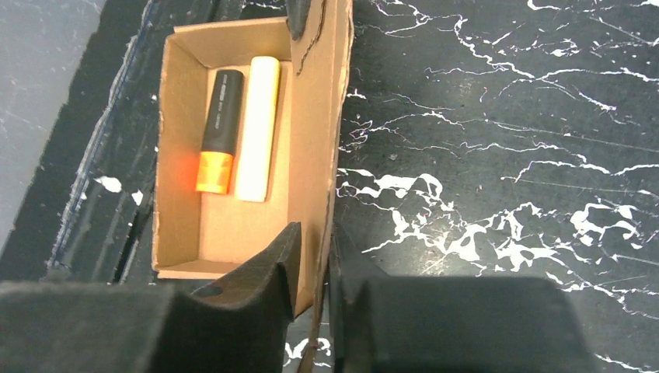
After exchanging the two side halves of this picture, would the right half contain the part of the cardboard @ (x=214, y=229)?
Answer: Yes
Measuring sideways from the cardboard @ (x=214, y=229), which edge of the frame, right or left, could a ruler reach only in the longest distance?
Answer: Right
